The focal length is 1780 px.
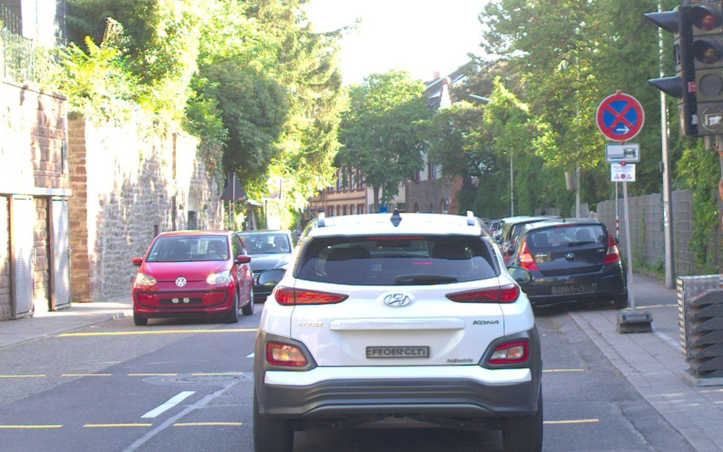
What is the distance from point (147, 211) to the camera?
38.4 meters

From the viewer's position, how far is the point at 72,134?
1278 inches

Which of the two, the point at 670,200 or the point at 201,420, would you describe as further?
the point at 670,200

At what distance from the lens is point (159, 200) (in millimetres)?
39802

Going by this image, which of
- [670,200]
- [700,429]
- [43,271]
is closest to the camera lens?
[700,429]

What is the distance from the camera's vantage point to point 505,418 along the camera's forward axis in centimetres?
1034

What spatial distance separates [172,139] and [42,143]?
1113cm

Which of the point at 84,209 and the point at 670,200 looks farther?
the point at 670,200

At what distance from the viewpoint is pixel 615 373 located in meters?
16.9

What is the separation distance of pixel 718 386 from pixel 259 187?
42.1 metres

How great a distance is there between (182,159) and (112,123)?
699cm

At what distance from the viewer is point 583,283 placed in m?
27.2

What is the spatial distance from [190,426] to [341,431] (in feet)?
8.68

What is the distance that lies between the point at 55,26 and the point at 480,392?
28.0m

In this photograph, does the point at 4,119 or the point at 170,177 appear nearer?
the point at 4,119

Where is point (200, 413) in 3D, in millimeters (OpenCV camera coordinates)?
(-1281, 1480, 14114)

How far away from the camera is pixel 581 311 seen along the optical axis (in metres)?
27.8

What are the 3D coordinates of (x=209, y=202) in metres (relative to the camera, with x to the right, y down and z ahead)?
(-4.04, -0.62, 47.25)

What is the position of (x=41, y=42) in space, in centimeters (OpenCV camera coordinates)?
(-643, -366, 3580)

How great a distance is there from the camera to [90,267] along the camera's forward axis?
34.9 m

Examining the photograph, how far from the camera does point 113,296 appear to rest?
1399 inches

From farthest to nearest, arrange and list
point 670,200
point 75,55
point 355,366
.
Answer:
point 670,200 → point 75,55 → point 355,366

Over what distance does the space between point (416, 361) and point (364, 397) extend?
371 mm
